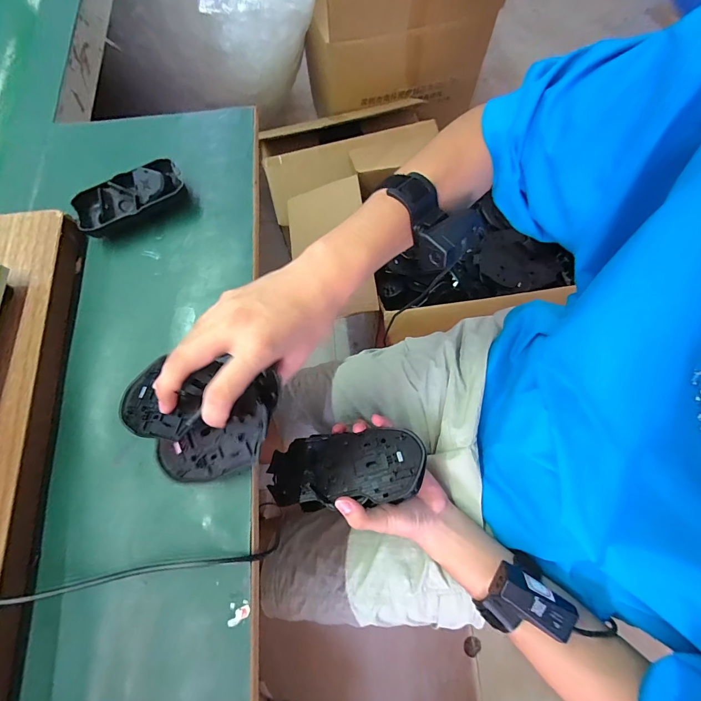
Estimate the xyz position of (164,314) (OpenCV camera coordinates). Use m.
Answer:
(-0.186, -0.036, 0.353)

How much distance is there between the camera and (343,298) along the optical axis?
30.2 cm

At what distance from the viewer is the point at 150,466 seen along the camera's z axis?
31.5 centimetres

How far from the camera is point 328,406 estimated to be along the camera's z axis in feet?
1.52

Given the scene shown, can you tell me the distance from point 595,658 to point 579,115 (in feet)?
1.52

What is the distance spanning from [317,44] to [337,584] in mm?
1277

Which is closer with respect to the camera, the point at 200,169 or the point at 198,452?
the point at 198,452

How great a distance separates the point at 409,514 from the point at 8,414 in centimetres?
37.3

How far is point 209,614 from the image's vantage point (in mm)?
281

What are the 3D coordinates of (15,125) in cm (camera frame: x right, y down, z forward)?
(-39.7, -26.7, 42.0)

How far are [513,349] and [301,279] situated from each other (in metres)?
0.29

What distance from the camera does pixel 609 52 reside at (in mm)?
273

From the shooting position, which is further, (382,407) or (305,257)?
(382,407)

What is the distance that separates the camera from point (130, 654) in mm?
275

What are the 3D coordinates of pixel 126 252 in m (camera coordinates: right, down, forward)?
(-0.236, -0.103, 0.373)

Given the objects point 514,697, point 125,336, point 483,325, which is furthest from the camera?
point 514,697

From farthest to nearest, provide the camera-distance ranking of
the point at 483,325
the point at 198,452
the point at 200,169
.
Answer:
the point at 483,325, the point at 200,169, the point at 198,452

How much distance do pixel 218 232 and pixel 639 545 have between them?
478mm

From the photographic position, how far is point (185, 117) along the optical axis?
0.42 metres

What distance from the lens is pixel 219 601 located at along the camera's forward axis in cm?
28.2

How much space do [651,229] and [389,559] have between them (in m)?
0.40

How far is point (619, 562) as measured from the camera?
310mm

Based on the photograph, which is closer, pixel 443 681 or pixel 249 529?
pixel 249 529
